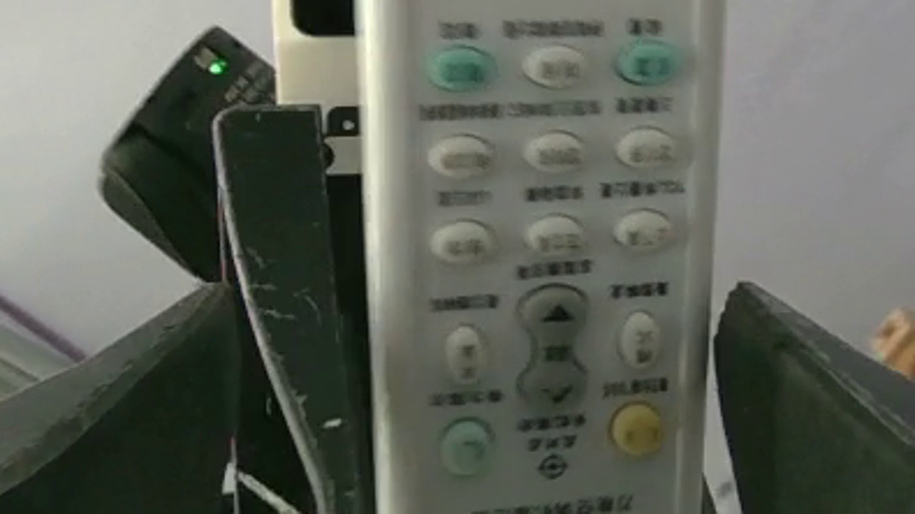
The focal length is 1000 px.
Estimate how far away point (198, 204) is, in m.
0.285
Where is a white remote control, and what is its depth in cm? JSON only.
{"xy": [538, 12], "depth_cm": 12.9}
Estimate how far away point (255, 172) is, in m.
0.196
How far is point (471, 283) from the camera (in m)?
0.133
